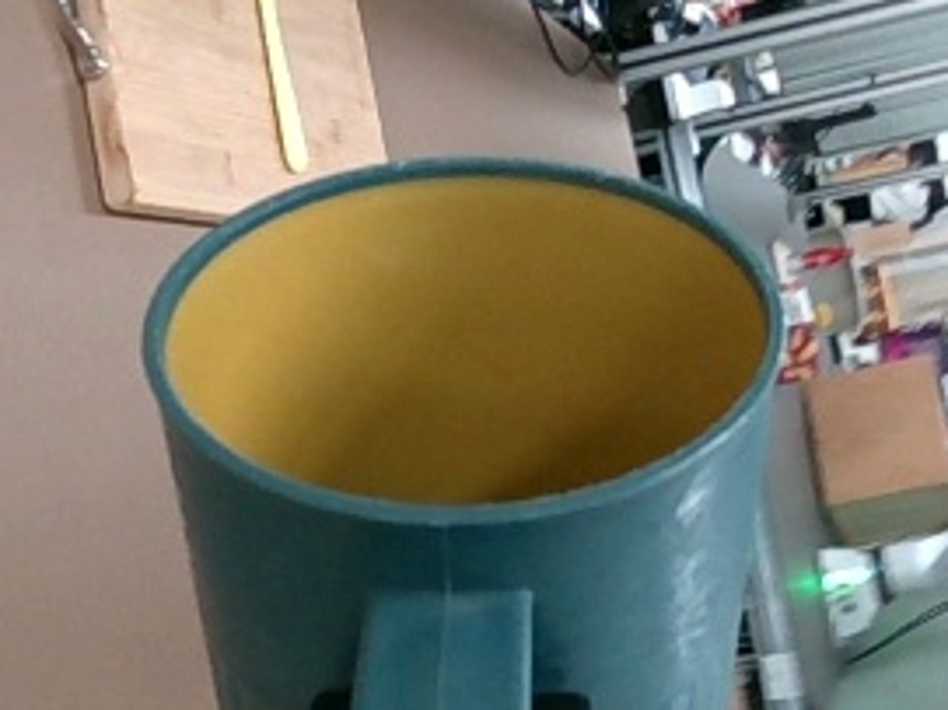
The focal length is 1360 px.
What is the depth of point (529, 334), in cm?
19.5
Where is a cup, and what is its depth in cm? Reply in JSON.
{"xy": [463, 389], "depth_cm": 19.8}
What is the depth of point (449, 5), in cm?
122.7
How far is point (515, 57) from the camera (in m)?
1.424
